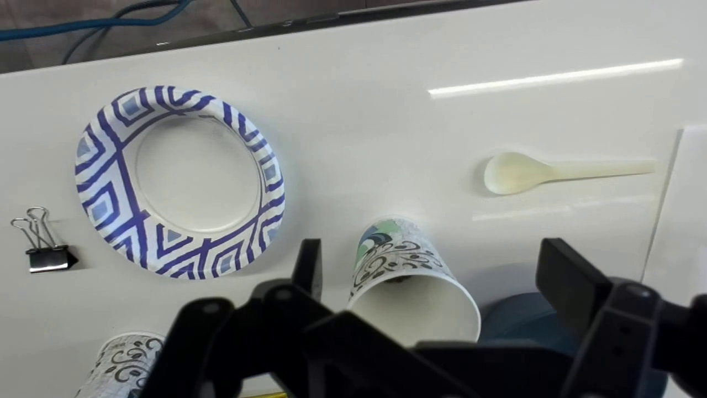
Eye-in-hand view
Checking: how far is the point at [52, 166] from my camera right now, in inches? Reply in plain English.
The z-distance from the camera to the point at [52, 166] is 12.7 in.
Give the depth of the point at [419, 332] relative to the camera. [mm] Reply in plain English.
Relative to the camera, the point at [419, 332] sits at a depth of 300 mm.
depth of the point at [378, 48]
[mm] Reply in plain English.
The z-distance from the camera to the point at [378, 48] is 296 mm.
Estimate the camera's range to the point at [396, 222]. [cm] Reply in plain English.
The point at [396, 222] has a depth from the camera of 32.7 cm.
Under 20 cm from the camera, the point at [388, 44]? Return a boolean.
False
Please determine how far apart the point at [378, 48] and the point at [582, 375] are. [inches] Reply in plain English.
Going straight from the point at [378, 48] to the point at [582, 375] covers 10.4 in.
